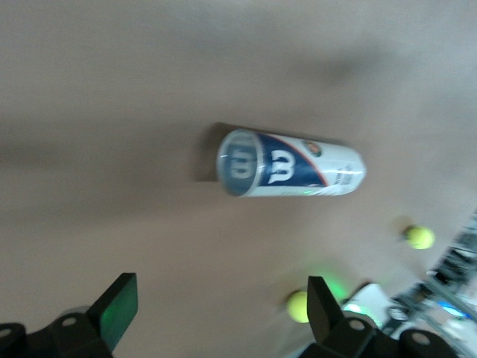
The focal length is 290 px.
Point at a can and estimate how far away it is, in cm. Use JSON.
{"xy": [258, 164], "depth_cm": 30.3}
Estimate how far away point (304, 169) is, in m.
0.344
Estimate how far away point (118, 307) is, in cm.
12.8
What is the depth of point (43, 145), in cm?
24.3
